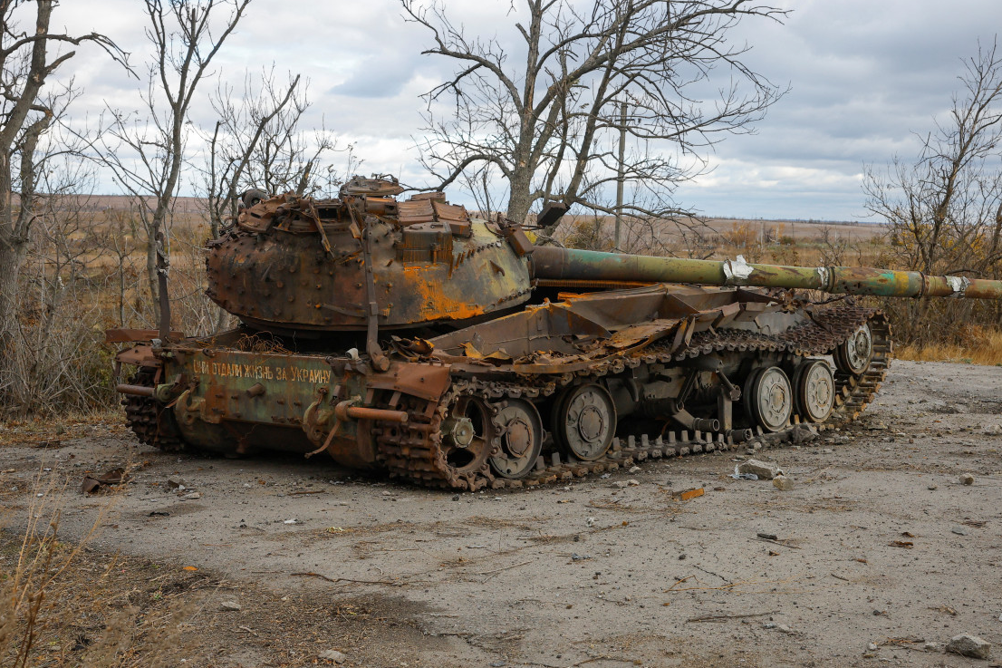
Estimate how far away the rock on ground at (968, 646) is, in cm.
441.0
